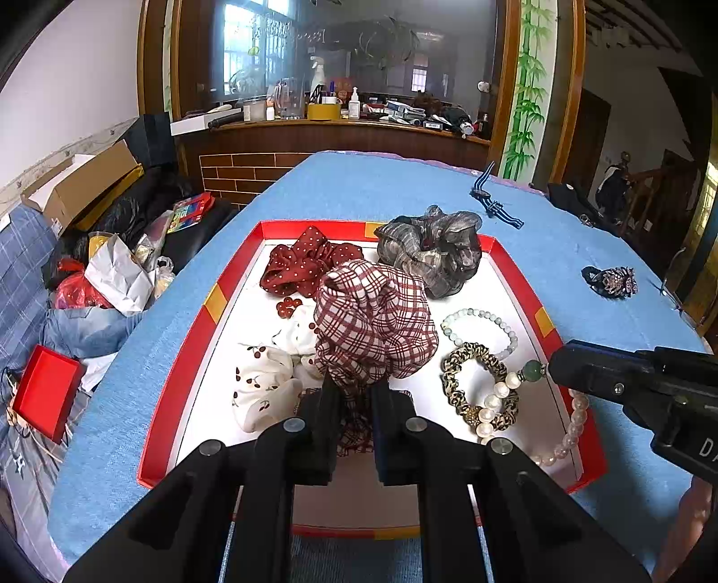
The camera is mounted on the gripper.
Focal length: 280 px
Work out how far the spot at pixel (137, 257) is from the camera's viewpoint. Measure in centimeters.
about 67.2 cm
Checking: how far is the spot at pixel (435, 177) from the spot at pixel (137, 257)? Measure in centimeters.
about 89.3 cm
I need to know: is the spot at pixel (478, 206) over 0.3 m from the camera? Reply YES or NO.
YES
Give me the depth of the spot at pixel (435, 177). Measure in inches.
about 21.5 in
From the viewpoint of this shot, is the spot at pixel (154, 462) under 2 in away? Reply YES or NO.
NO
